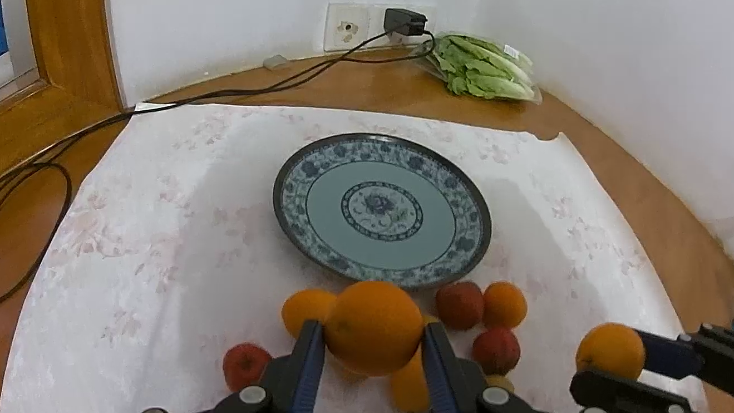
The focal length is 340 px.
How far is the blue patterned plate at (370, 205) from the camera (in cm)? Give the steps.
Actual size ≈ 17.4 cm
Opposite edges: (273, 192), (490, 226)
Size in the image = √((490 - 273)² + (226 - 192)²) = 220 px
Depth = focal length · actual size / size in the image = 340 · 17.4 / 220 = 26.9 cm
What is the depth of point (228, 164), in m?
0.290
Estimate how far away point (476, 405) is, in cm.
7.6
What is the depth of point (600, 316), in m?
0.245
